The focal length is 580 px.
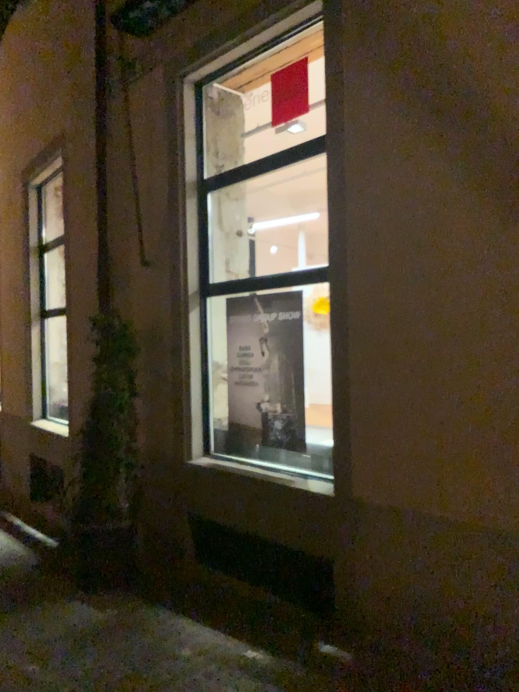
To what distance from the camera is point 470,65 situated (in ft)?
9.28

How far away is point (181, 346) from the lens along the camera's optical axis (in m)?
4.72

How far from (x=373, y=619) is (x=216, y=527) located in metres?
1.53

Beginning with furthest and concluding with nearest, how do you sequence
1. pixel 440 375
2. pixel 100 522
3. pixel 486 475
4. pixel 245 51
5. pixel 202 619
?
pixel 100 522 → pixel 245 51 → pixel 202 619 → pixel 440 375 → pixel 486 475

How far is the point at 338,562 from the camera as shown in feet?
11.3

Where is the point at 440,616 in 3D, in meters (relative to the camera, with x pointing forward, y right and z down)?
(2.96, 0.93, 1.42)

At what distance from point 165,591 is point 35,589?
98 cm

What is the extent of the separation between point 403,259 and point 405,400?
754 millimetres

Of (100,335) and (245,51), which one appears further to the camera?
(100,335)

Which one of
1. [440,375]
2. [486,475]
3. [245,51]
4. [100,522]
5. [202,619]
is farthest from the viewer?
[100,522]

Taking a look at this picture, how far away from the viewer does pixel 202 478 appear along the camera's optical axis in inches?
176

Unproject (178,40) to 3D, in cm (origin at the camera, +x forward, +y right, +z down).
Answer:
(473, -65, -243)

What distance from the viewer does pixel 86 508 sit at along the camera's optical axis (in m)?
4.57

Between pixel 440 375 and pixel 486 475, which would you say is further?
pixel 440 375

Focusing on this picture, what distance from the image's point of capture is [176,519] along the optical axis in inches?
182

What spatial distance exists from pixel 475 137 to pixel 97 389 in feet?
10.7

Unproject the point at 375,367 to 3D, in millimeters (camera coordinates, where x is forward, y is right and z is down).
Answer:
(3262, 659, 164)

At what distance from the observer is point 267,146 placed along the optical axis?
4.30 m

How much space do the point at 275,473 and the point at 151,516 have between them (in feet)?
4.38

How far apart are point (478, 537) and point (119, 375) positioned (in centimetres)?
290

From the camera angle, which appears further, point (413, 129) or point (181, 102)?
point (181, 102)

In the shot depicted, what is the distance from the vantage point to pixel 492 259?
275 cm

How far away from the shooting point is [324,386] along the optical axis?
378cm
